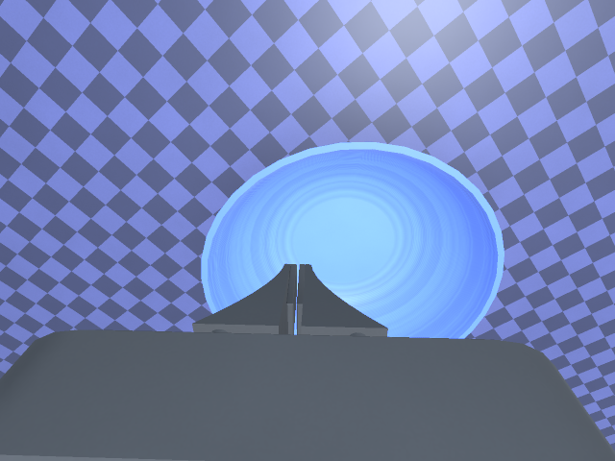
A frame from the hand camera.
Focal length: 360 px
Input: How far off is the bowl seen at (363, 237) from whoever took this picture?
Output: 21.9 centimetres
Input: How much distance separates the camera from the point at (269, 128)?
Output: 19.0 centimetres
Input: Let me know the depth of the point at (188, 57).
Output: 17.3 centimetres
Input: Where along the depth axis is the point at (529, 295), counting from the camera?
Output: 24.7 centimetres
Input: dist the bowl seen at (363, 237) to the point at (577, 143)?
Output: 12.4 centimetres
